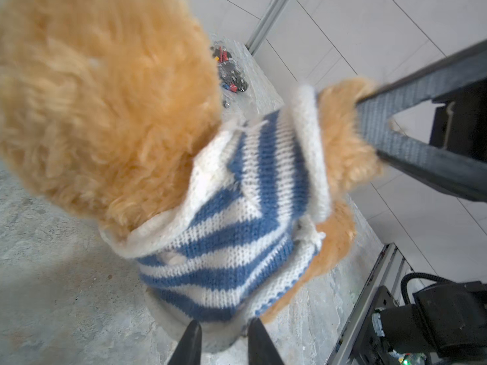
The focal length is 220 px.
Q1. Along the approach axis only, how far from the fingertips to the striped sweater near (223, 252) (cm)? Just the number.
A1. 1.2

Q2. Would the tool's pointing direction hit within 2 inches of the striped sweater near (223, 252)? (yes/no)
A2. yes

